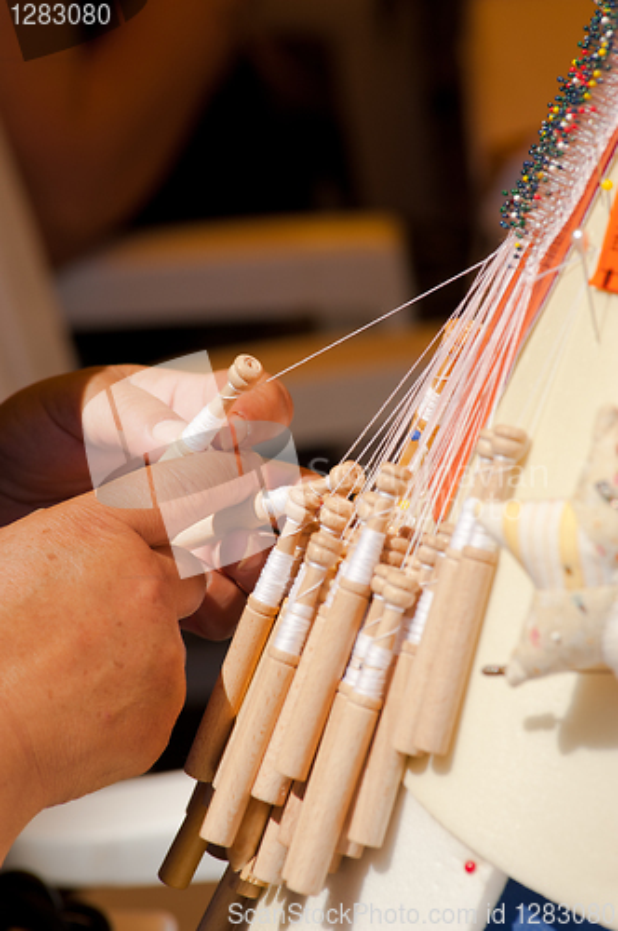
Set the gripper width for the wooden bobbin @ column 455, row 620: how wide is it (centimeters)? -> 1.4 cm
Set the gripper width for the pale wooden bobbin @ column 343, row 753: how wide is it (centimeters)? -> 1.3 cm
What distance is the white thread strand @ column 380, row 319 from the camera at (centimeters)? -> 39.6 cm from the camera.
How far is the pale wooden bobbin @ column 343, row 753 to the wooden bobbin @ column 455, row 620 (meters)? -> It's about 0.057 m.
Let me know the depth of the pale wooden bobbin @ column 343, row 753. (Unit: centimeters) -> Approximately 35.1 cm.
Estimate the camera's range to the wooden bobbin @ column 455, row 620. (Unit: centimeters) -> 33.3 cm, roughly.
